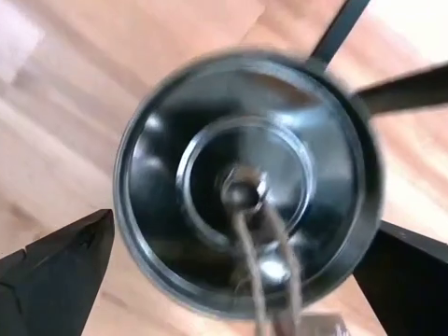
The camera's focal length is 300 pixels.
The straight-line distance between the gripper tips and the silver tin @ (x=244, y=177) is 0.8 in.
